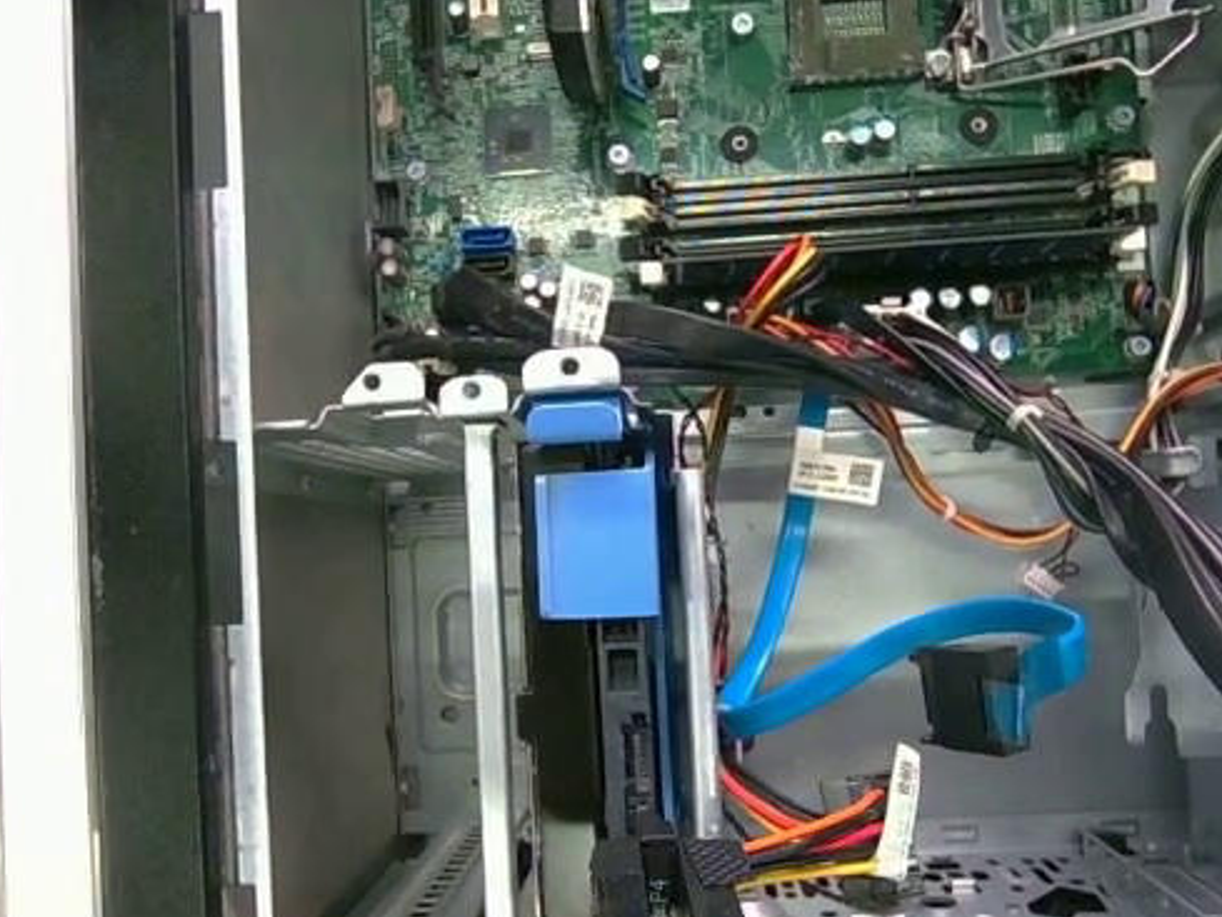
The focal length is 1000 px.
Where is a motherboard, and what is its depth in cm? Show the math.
Position in the image: (640, 93)
Edge pixels: (376, 136), (1143, 136)
Size in the image = 1143 - 376 = 767 px
True size ≈ 24.2 cm
Distance = focal length · true size / size in the image = 1000 · 24.2 / 767 = 31.6 cm
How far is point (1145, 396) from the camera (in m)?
0.308
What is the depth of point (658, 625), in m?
0.181
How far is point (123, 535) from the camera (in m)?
0.165
